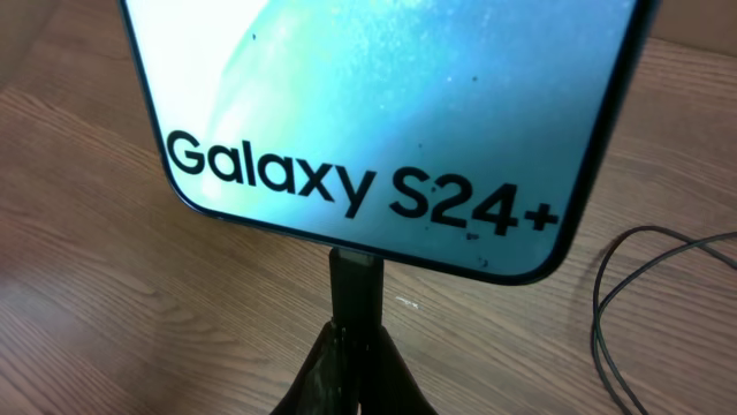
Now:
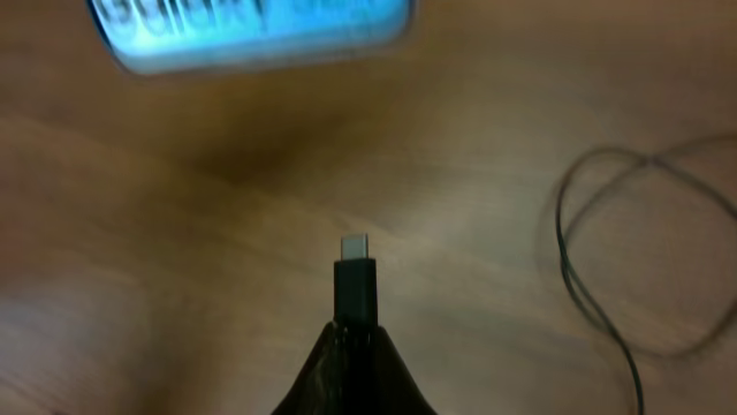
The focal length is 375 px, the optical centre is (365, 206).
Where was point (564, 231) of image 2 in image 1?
[599, 304]
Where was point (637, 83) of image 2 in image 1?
[691, 159]
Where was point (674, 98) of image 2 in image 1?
[731, 180]
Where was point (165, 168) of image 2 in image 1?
hidden
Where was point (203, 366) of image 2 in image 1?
[202, 388]
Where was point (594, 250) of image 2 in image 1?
[629, 330]
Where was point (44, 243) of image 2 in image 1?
[63, 237]
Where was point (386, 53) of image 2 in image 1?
hidden
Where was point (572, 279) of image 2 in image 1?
[602, 356]
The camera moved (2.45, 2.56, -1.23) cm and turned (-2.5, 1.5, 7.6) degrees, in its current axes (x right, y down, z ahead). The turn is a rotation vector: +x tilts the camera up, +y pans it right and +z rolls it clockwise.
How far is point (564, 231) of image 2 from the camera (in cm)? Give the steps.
Same point in image 1: (599, 304)
Lens distortion: small
With the camera's turn undone = (599, 304) rotated by (2.5, -1.5, -7.6) degrees = (593, 255)
Shift in x = 593 − 564 = 29 px
Pixels from centre = 593 − 365 = 228 px
Depth = (focal length × move right − pixels from centre × move ahead) / shift = (375 × 2.45 − 228 × (-1.23)) / 29 = (918.75 − (-280.44)) / 29 = 1199.19 / 29 = 41.4 cm
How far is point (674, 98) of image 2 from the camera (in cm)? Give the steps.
Same point in image 1: (731, 180)
Lens distortion: small
With the camera's turn undone = (731, 180) rotated by (2.5, -1.5, -7.6) degrees = (707, 118)
Shift in x = 707 − 674 = 33 px
Pixels from centre = 707 − 365 = 342 px
Depth = (focal length × move right − pixels from centre × move ahead) / shift = (375 × 2.45 − 342 × (-1.23)) / 33 = (918.75 − (-420.66)) / 33 = 1339.41 / 33 = 40.6 cm
